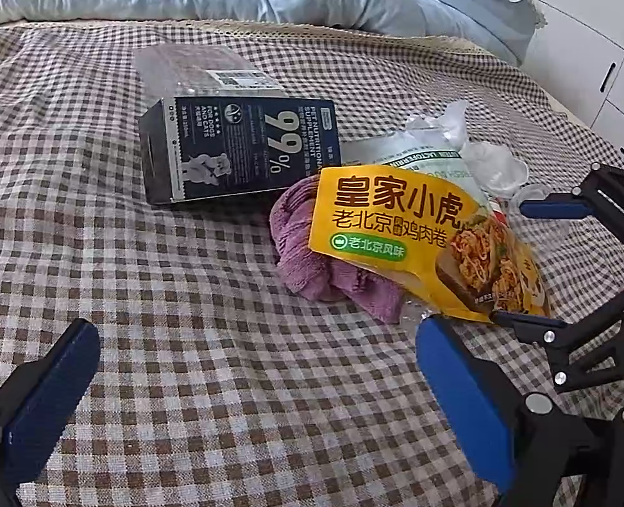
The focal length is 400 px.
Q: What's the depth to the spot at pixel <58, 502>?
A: About 10.5 centimetres.
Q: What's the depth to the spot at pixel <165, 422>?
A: About 14.5 centimetres.
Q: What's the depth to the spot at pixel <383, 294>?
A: About 23.4 centimetres.
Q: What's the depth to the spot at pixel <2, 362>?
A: About 13.4 centimetres.
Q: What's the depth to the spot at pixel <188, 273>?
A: About 21.4 centimetres.
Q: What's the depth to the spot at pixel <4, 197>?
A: About 18.9 centimetres.
